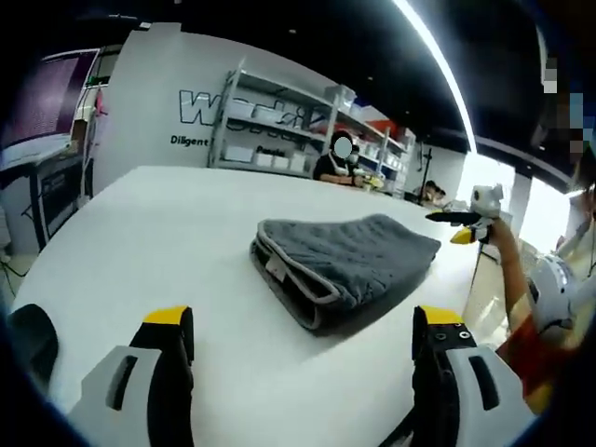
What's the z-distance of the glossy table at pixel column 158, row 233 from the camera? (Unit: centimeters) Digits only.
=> 23.8
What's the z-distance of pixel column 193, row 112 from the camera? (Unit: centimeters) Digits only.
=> 199.3
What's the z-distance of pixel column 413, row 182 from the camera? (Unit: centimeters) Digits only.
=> 502.1
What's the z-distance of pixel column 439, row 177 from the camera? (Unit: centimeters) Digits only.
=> 486.2
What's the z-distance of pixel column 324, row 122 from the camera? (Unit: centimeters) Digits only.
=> 293.4
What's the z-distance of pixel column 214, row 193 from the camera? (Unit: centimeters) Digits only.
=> 50.9
